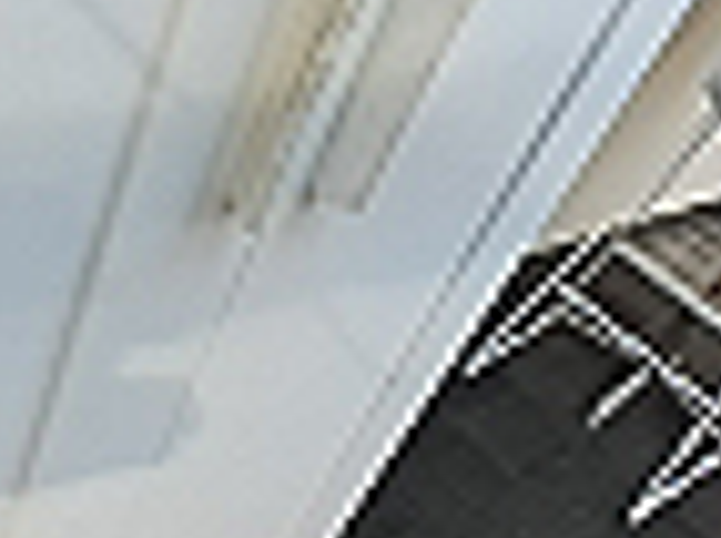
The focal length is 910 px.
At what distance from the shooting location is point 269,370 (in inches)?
25.39

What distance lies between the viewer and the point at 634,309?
108.99 inches

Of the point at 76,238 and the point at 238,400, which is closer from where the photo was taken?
the point at 76,238

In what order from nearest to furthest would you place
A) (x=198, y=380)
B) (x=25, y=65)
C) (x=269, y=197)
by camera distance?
(x=25, y=65) → (x=269, y=197) → (x=198, y=380)

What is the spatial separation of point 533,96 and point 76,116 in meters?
0.37

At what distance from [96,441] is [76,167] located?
0.714 ft

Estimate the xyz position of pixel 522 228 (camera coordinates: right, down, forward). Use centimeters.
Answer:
(13.7, -3.3, 80.2)

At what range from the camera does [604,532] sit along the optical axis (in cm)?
187.5

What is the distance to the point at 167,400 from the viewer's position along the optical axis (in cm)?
57.2

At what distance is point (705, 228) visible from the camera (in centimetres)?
361.3

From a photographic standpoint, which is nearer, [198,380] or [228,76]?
[228,76]

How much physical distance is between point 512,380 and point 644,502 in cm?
42.3

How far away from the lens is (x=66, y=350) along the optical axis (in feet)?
1.51

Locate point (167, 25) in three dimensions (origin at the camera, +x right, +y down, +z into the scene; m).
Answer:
(-0.079, -0.098, 0.374)

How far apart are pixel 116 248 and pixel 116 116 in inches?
3.05

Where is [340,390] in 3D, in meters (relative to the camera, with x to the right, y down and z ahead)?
(-0.018, 0.104, 0.768)

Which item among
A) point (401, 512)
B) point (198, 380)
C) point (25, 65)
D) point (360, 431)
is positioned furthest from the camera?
point (401, 512)

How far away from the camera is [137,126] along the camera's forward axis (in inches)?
15.65

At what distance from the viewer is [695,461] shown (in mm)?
2240

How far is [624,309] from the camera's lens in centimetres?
274.2

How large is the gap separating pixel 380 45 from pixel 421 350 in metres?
0.42

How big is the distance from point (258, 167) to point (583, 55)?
318mm
